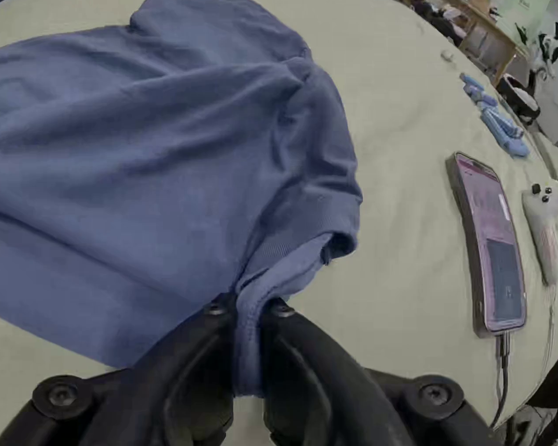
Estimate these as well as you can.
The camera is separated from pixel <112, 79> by 132 millimeters.
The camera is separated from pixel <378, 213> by 156 millimeters.
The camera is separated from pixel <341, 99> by 195 millimeters.
